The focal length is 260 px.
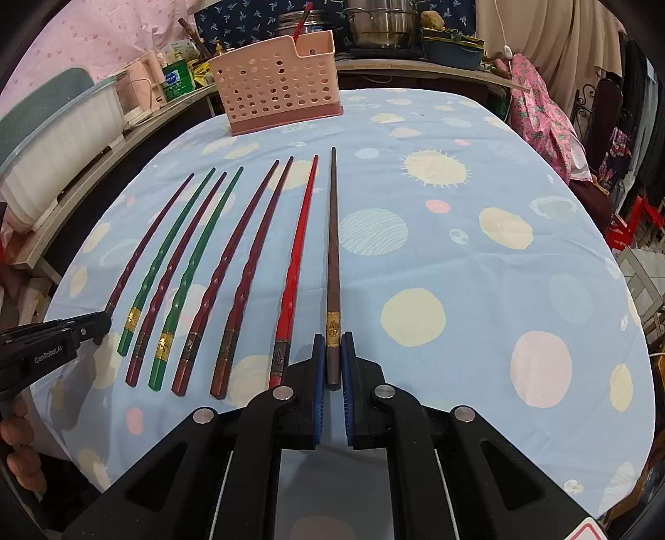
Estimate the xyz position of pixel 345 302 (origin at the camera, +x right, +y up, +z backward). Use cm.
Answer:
(0.6, -1.3, -14.4)

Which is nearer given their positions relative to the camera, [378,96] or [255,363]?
[255,363]

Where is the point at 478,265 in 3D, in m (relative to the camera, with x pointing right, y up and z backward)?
(0.092, 0.009, -0.146)

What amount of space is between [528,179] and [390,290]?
210mm

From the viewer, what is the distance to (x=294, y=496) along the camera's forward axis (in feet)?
0.28

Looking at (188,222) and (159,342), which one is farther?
(188,222)

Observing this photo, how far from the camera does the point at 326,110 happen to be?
0.33m

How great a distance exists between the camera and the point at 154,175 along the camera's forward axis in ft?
1.07

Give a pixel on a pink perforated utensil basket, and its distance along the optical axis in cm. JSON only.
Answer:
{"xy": [274, 83], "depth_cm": 28.4}

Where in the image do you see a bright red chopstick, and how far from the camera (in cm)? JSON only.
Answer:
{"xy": [297, 258], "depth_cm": 16.6}

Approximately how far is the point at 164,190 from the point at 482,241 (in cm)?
36.2

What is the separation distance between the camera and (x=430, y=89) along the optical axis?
684 millimetres

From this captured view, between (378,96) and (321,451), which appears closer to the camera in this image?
(321,451)

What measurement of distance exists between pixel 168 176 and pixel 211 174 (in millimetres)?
107

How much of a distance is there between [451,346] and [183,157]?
0.45 meters

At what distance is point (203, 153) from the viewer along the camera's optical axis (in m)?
0.33

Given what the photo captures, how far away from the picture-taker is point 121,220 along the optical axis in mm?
261

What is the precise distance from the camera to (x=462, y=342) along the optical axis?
120 millimetres

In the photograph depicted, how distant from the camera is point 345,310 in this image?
0.14 meters
